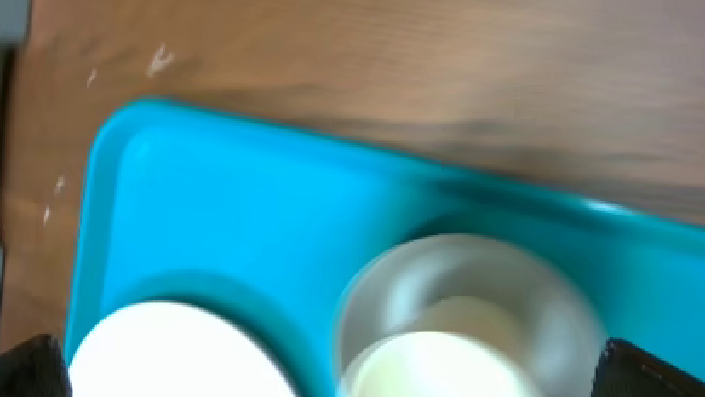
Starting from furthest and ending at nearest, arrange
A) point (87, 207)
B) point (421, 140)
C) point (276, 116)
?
point (87, 207) > point (276, 116) > point (421, 140)

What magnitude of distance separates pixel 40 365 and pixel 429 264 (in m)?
0.204

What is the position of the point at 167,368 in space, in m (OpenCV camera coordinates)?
(-0.118, 0.108, 0.353)

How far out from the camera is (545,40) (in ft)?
0.903

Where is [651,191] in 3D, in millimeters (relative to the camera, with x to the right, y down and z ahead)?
(142, -4, 269)

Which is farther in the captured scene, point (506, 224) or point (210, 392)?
point (210, 392)

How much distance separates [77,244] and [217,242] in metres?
0.100

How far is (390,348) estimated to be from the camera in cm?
21.9

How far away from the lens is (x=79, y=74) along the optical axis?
1.207 ft

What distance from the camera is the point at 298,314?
33.1 cm

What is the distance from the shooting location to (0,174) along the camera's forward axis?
0.401m

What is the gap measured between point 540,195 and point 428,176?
5.6 centimetres

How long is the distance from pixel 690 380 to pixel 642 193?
214 millimetres

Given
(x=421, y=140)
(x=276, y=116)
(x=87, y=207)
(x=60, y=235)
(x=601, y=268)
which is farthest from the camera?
(x=60, y=235)

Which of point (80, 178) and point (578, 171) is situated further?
point (80, 178)

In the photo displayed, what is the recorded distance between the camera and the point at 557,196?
273mm

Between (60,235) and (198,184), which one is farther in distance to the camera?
(60,235)

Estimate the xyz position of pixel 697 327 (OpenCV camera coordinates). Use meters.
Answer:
(0.160, 0.060, 0.266)

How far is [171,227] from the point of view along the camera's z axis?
35.2 cm

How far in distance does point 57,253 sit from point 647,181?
1.237 feet

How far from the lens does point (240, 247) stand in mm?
338

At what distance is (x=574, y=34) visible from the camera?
27.1 centimetres

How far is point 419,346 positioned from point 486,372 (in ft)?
0.084
